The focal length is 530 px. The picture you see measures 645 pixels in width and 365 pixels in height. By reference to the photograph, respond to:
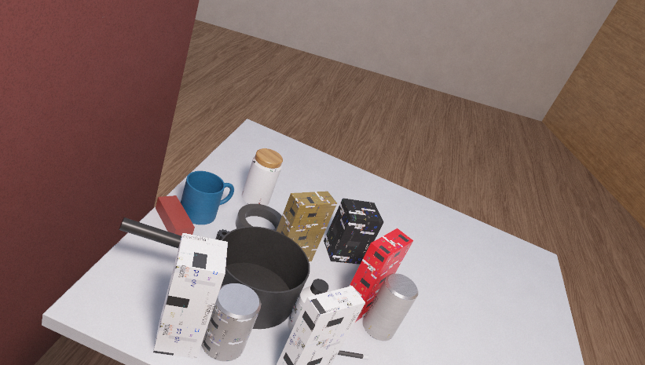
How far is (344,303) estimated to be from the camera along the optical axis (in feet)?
2.612

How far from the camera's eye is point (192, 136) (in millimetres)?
2663

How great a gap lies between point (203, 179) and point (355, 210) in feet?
1.092

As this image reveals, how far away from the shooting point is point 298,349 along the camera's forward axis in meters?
0.808

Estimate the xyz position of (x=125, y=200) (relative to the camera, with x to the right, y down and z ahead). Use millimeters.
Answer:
(-578, 53, 1560)

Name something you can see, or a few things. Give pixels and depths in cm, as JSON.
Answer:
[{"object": "can", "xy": [390, 307], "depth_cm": 97.0}, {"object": "box", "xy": [353, 231], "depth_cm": 112.2}]

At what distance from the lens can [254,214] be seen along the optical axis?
1.199 meters

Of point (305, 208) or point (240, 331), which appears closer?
point (240, 331)

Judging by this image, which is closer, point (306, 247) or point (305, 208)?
point (305, 208)

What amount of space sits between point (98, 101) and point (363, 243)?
660 millimetres

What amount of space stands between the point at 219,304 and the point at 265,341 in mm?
155

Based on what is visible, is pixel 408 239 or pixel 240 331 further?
pixel 408 239

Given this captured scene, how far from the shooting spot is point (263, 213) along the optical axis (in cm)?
120.2

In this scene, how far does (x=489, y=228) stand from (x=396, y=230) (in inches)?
24.43

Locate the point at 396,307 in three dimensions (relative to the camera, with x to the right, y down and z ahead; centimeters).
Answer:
(13.4, 22.6, 96.6)

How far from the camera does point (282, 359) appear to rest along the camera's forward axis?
847 mm

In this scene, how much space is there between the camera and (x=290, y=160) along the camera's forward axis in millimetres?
1460

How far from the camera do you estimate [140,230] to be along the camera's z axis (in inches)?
34.45
